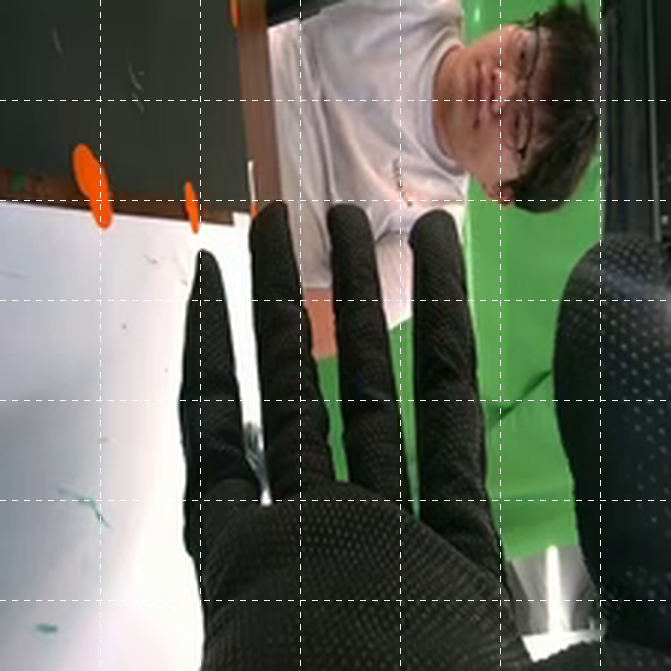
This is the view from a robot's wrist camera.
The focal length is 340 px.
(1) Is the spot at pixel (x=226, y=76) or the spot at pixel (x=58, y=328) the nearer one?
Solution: spot at pixel (x=58, y=328)
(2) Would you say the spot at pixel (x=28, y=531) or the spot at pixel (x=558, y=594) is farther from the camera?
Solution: spot at pixel (x=558, y=594)
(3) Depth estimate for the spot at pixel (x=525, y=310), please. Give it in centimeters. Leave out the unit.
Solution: 135.2
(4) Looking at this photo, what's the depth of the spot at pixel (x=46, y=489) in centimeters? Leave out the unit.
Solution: 12.1
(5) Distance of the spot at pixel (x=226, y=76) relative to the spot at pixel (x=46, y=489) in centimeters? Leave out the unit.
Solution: 24.2
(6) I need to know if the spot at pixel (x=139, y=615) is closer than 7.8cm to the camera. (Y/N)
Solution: N
